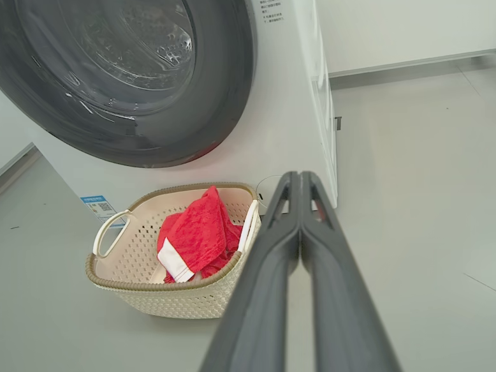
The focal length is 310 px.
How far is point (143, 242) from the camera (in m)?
0.641
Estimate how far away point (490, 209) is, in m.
0.604
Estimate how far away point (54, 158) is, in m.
0.645
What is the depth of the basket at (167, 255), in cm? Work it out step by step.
Real size: about 25.1 cm
Edges: (144, 312), (198, 184)
Size in pixels = sqrt((198 - 144)^2 + (312 - 184)^2) = 139 px
Depth = focal length * real size / size in pixels = 310 * 25.1 / 139 = 56.0 cm
